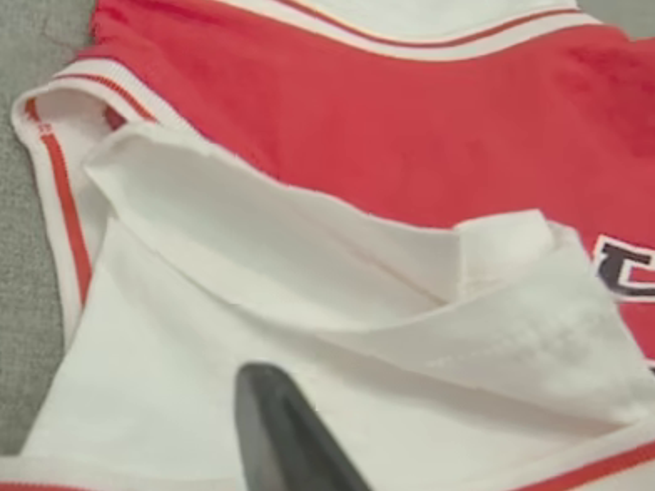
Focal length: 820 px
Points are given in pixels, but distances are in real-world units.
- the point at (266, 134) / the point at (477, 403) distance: 8.6 cm.
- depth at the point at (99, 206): 18.9 cm.
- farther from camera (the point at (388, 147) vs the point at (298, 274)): The point at (388, 147).
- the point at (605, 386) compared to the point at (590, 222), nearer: The point at (605, 386).
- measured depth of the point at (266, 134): 22.2 cm.
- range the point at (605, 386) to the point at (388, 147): 8.5 cm.
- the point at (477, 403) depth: 18.2 cm.
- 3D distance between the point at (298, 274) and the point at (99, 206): 4.8 cm.
